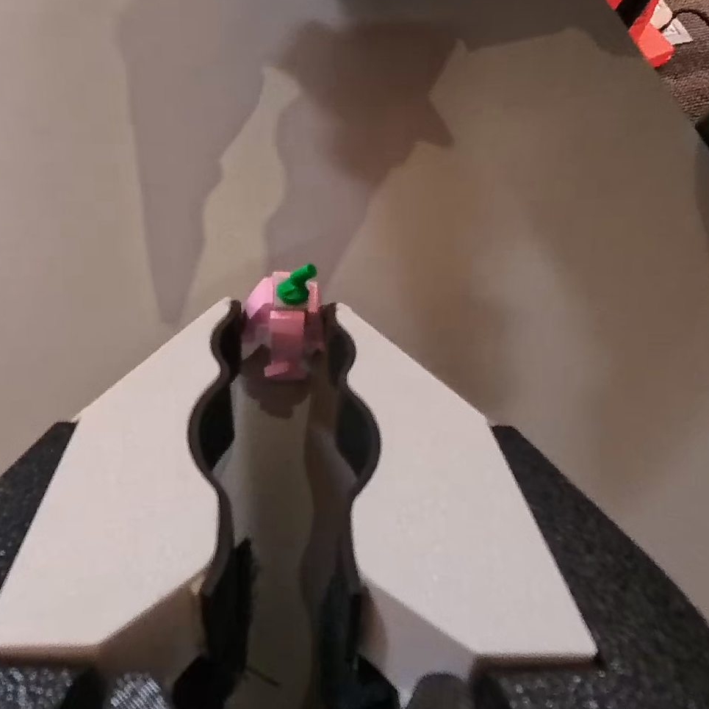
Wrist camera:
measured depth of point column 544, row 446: 16.6 cm
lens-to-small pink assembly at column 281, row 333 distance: 13.6 cm
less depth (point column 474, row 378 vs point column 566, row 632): point column 566, row 632
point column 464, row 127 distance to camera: 20.5 cm
